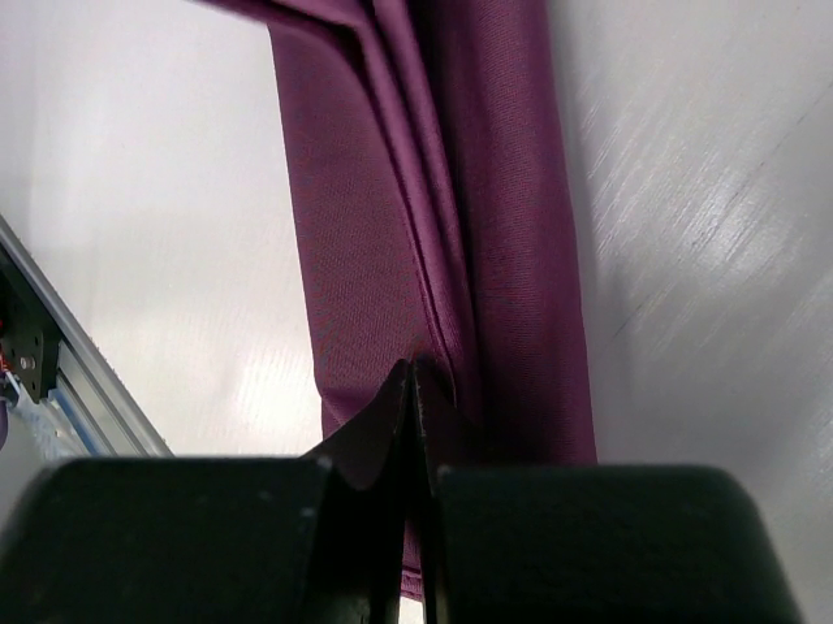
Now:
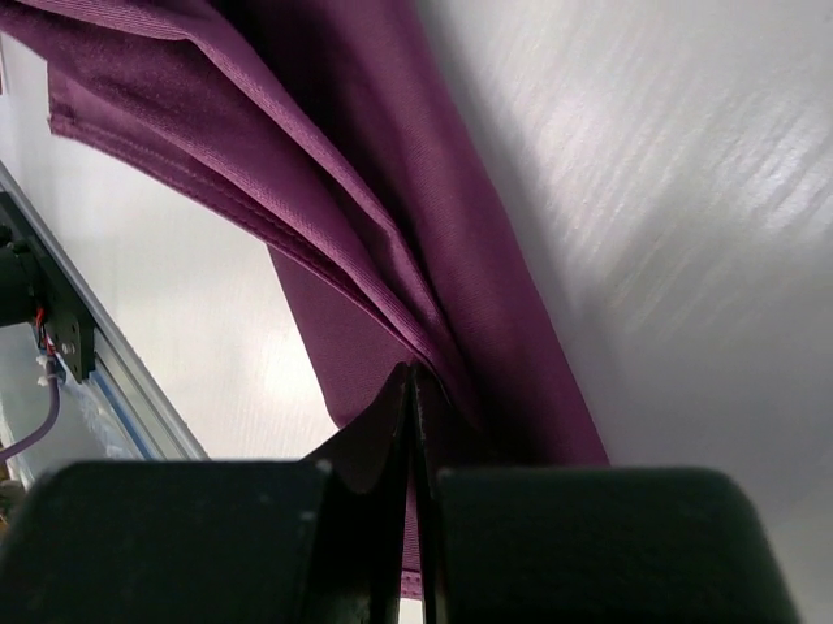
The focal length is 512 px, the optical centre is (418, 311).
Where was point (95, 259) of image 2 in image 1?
[71, 268]
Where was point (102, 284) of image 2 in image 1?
[76, 294]
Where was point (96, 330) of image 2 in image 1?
[63, 344]
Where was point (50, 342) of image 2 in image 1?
[2, 359]
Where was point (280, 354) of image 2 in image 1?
[288, 355]
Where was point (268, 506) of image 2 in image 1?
on the gripper
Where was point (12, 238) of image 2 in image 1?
out of view
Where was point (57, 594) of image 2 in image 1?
on the gripper
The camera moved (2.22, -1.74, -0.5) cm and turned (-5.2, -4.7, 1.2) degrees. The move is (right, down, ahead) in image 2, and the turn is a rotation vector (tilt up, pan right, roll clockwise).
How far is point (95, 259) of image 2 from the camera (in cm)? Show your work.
Same point in image 1: (71, 268)
Lens distortion: small
Without the rotation = (71, 268) rotated by (5.2, 4.7, -1.2) degrees = (125, 231)
Shift in x = 125 - 95 = 30 px
Pixels from centre = 125 - 418 = -293 px
Depth = (focal length * move right - pixels from centre * move ahead) / shift = (512 * 2.22 - (-293) * (-0.5)) / 30 = (1136.64 - 146.5) / 30 = 990.14 / 30 = 33.0 cm
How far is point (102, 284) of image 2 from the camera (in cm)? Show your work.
Same point in image 1: (76, 294)
Lens distortion: small
Without the rotation = (76, 294) rotated by (5.2, 4.7, -1.2) degrees = (131, 256)
Shift in x = 131 - 102 = 29 px
Pixels from centre = 131 - 418 = -287 px
Depth = (focal length * move right - pixels from centre * move ahead) / shift = (512 * 2.22 - (-287) * (-0.5)) / 29 = (1136.64 - 143.5) / 29 = 993.14 / 29 = 34.2 cm
